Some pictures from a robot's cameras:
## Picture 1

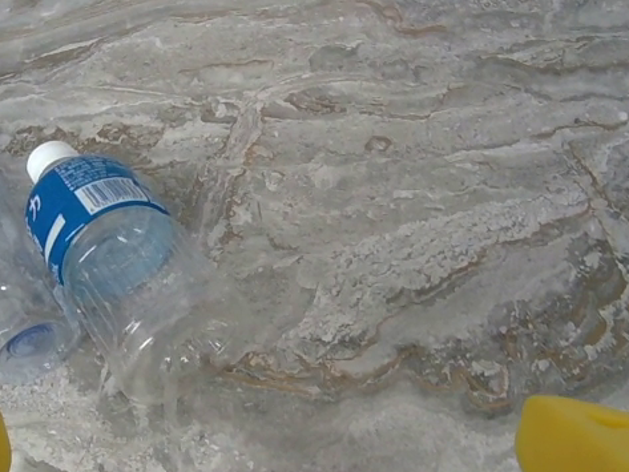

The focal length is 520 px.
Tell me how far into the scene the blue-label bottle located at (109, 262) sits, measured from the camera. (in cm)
25 centimetres.

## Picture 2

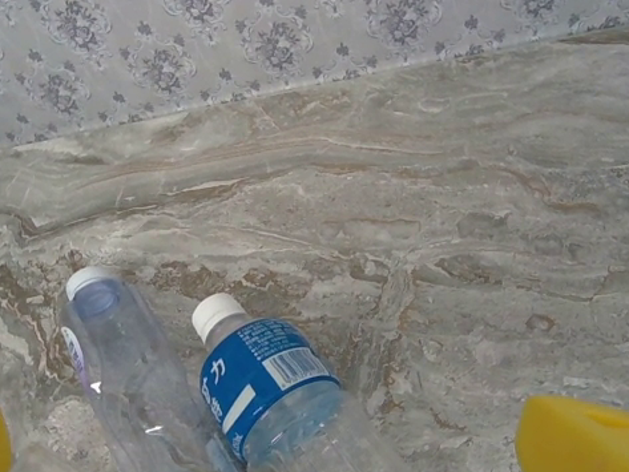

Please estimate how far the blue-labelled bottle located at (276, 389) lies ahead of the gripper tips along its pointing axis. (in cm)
12 centimetres.

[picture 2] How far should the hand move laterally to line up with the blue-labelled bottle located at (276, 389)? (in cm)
Right: 1 centimetre.

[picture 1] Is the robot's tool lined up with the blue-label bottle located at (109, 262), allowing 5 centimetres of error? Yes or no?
No.

